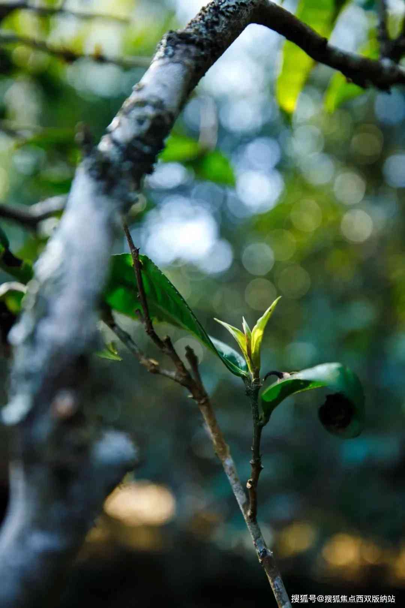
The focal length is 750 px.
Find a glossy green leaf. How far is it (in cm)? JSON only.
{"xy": [161, 304], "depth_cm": 31.2}
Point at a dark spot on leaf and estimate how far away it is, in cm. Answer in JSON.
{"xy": [336, 412], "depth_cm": 28.9}
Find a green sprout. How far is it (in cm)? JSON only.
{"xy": [251, 339], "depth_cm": 30.4}
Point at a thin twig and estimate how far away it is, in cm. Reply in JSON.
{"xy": [255, 450], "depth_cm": 26.9}
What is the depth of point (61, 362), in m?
0.196
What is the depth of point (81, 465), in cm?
19.9
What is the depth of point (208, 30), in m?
0.252
